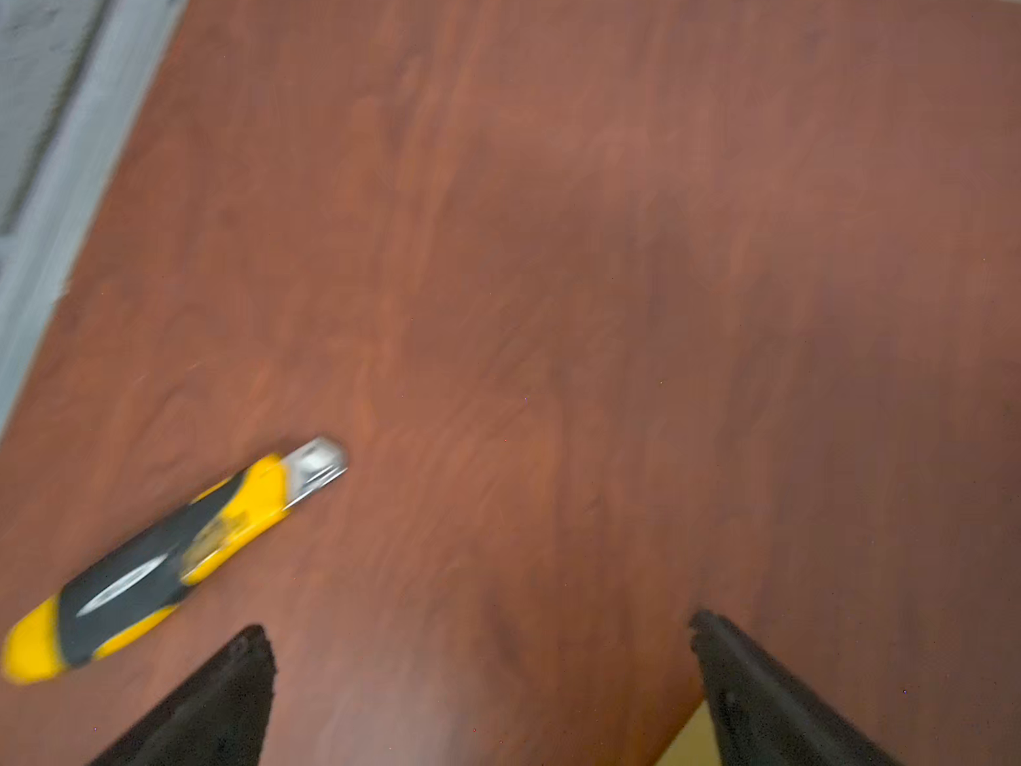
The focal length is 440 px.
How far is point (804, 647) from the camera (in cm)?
19.3
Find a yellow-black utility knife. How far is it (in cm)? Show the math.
Position in the image: (135, 587)
Opposite edges: (149, 527), (191, 588)
Span in pixels = sqrt((191 - 149)^2 + (588 - 527)^2) = 74 px
Actual span ≈ 3.2 cm
Depth = focal length * actual span / span in pixels = 440 * 3.2 / 74 = 19.0 cm
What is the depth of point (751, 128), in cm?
23.2
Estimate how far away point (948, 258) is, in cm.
21.6
